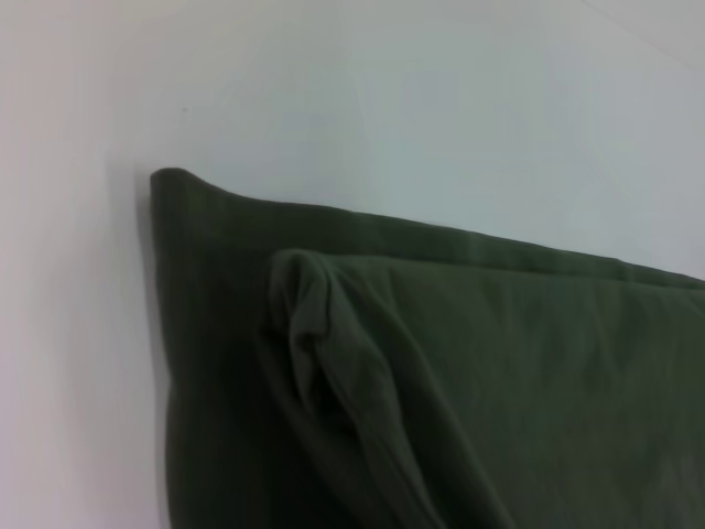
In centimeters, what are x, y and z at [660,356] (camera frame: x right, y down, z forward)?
(16.1, 4.5, 34.7)

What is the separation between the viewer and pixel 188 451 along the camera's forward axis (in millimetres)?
182

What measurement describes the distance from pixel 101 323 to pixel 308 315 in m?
0.06

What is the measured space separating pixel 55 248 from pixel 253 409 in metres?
0.07

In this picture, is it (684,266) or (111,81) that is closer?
(111,81)

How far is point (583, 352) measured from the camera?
1.008ft

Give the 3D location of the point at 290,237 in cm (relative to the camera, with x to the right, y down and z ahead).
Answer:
(-1.9, -1.1, 22.9)

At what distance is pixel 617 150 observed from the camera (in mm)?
433

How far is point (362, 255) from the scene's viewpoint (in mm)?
249

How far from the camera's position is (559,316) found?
30.5 centimetres

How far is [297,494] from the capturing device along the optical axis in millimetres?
200

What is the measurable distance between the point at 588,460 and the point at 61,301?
221 mm

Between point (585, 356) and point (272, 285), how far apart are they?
0.17m

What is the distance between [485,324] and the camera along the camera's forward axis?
0.27 m

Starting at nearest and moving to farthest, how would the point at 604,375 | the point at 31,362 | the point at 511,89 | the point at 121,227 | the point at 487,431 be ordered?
the point at 31,362 → the point at 121,227 → the point at 487,431 → the point at 604,375 → the point at 511,89

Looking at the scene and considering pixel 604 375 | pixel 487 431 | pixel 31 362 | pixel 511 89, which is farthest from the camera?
pixel 511 89

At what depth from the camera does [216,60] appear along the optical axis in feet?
0.80

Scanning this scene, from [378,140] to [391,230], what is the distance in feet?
0.15

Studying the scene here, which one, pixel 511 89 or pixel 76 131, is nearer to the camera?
pixel 76 131

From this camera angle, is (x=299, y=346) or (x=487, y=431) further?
(x=487, y=431)

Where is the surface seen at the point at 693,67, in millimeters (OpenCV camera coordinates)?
(309, -178, 600)

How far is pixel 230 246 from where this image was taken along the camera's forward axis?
0.21m

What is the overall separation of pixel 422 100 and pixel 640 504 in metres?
0.21
